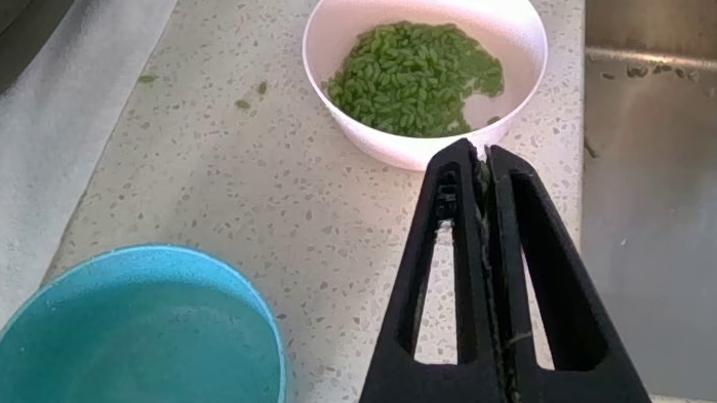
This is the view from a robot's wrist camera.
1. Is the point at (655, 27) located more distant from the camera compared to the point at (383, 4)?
yes
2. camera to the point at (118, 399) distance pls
0.280 meters
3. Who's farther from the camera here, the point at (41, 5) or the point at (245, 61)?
the point at (245, 61)
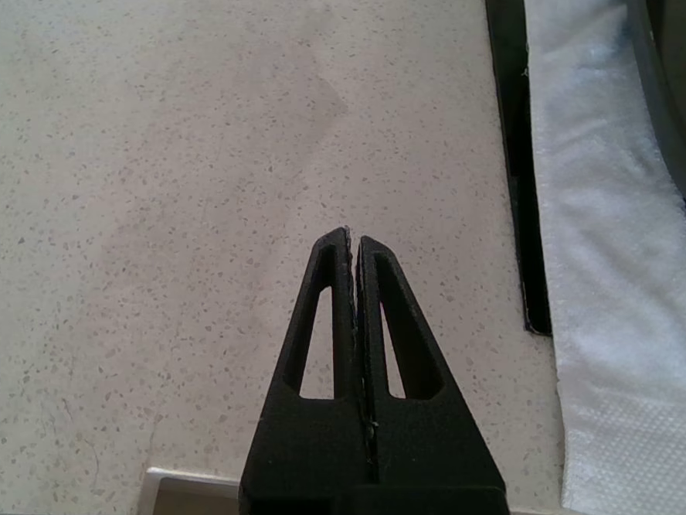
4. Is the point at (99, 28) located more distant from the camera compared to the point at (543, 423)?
yes
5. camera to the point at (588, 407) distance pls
0.309 meters
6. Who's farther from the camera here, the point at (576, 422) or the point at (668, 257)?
the point at (668, 257)
